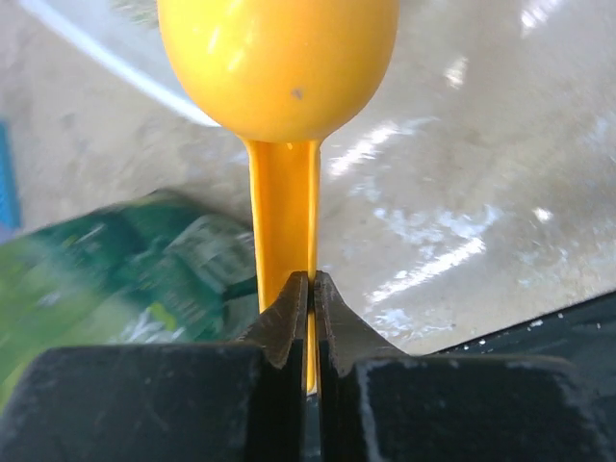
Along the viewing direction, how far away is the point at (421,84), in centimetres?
26.2 centimetres

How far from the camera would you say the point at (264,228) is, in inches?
4.7 inches

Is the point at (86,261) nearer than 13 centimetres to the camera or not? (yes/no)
No

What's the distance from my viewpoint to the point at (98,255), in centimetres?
30.6 centimetres

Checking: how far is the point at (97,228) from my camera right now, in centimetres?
32.1 centimetres

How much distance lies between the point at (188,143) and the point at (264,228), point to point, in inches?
12.5 inches

